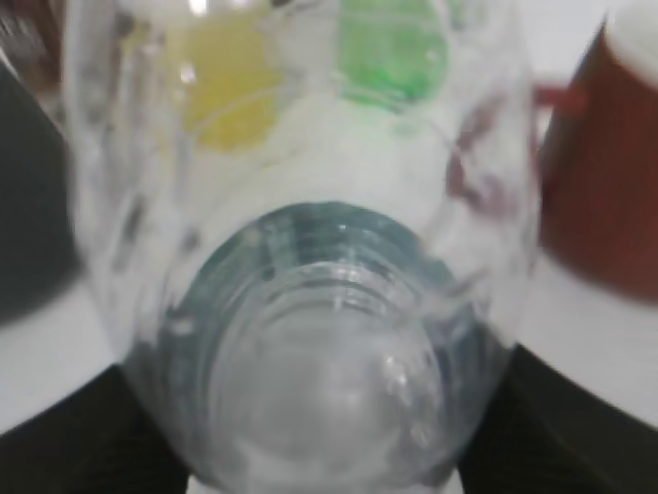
Between the spot at pixel (58,265) and the spot at pixel (124,453), which is at greater depth?
spot at pixel (58,265)

Between the spot at pixel (528,406) and the spot at pixel (39,140), which is at greater depth?
spot at pixel (39,140)

Between the spot at pixel (549,450) and the spot at pixel (156,474), which is at greater depth?
spot at pixel (156,474)

How far off is the spot at pixel (549,450) from the spot at pixel (124,453)? Use millimeters. Number only.
58

How far apart are the spot at pixel (528,406) and the spot at pixel (39,140) in real space, point to point? Use millimeters. Number only.
193

What is the distance between the spot at pixel (36,434) and the spot at pixel (58,265), measured point to point? Use millimeters. Number only.
162

What's the z-distance of the spot at pixel (36,434) from the camera? Use millimeters. Number only.
69

